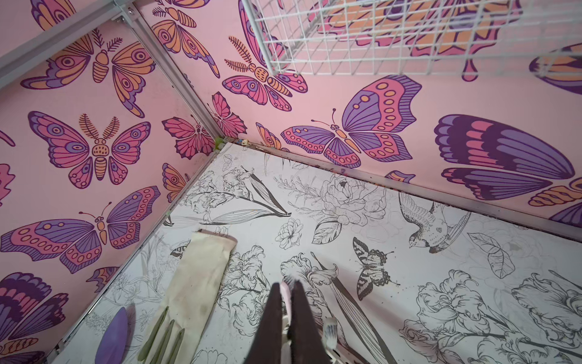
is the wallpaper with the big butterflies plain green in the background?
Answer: no, its background is pink.
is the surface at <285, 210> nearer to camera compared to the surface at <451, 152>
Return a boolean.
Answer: False
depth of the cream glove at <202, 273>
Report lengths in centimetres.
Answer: 43.2 centimeters.
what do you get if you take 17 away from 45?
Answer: 45 minus 17 is 28.
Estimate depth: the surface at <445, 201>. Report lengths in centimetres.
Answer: 38.0 centimeters.
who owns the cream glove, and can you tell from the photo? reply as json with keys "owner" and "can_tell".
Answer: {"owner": null, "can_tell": false}
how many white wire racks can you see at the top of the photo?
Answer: just one
